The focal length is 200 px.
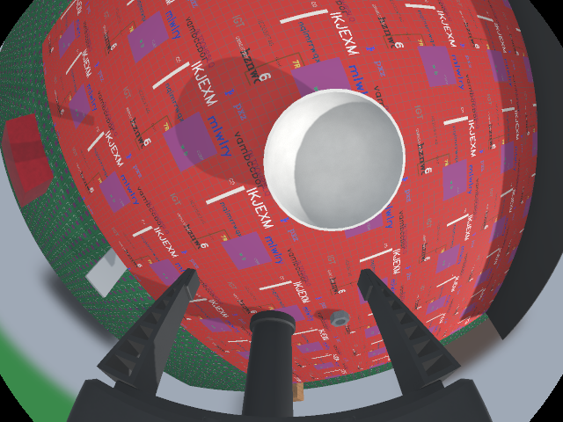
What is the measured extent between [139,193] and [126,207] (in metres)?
0.045

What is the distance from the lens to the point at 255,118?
0.201 metres

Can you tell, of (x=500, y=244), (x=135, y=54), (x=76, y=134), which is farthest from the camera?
(x=500, y=244)

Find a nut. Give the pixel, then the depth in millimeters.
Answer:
[339,316], 331 millimeters

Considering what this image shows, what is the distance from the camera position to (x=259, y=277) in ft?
0.991

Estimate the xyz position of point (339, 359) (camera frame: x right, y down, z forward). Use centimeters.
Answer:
(16.9, 42.9, 46.0)

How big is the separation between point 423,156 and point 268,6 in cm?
26.0

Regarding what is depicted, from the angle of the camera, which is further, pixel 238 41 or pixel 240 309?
pixel 240 309

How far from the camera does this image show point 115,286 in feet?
5.566

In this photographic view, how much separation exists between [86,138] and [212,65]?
23.9cm

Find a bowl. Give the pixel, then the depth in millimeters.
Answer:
(334, 159), 216 millimeters

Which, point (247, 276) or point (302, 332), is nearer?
point (247, 276)

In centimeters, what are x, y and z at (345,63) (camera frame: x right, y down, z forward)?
(6.8, -15.8, 17.0)

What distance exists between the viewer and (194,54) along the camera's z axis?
0.539ft

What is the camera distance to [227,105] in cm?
19.4

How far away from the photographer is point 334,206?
222 mm

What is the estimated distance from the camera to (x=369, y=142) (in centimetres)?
19.6

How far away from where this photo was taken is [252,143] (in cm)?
21.4

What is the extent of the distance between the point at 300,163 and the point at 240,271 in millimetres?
185
